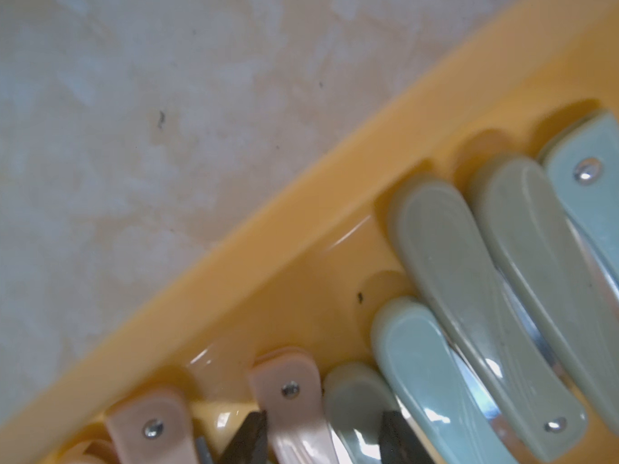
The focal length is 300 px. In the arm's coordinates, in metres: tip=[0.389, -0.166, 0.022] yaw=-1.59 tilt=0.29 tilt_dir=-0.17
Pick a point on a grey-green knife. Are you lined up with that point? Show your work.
Grey-green knife: at (355, 397)
Spot straight below the gripper: (312, 415)
Offset right in the picture ≈ 0.012 m
Offset up in the picture ≈ 0.008 m
Picture right, in the arm's axes = (cos(yaw), sin(yaw)) = (cos(-1.59), sin(-1.59)) = (-0.019, -1.000)
Picture up, in the arm's axes = (-sin(yaw), cos(yaw)) = (1.000, -0.019)
Move = offset right × picture right + offset up × picture up = 0.012 × (-0.019, -1.000) + 0.008 × (1.000, -0.019) = (0.008, -0.012) m
Target = tip + move = (0.389, -0.166) + (0.008, -0.012) = (0.397, -0.178) m
Length of the move = √(0.008² + (-0.012)²) = 0.014 m
Lined up (within 0.02 m)? 0.014 < 0.02, so yes
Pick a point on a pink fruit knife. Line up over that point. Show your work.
Pink fruit knife: at (293, 430)
Spot straight below the gripper: (312, 415)
Offset right in the picture ≈ -0.006 m
Offset up in the picture ≈ -0.002 m
Picture right, in the arm's axes = (cos(yaw), sin(yaw)) = (cos(-1.59), sin(-1.59)) = (-0.019, -1.000)
Picture up, in the arm's axes = (-sin(yaw), cos(yaw)) = (1.000, -0.019)
Move = offset right × picture right + offset up × picture up = -0.006 × (-0.019, -1.000) + (-0.002) × (1.000, -0.019) = (-0.002, 0.006) m
Target = tip + move = (0.389, -0.166) + (-0.002, 0.006) = (0.387, -0.160) m
Length of the move = √((-0.002)² + 0.006²) = 0.006 m
Lined up to begin with (within 0.02 m)? 0.006 < 0.02, so yes
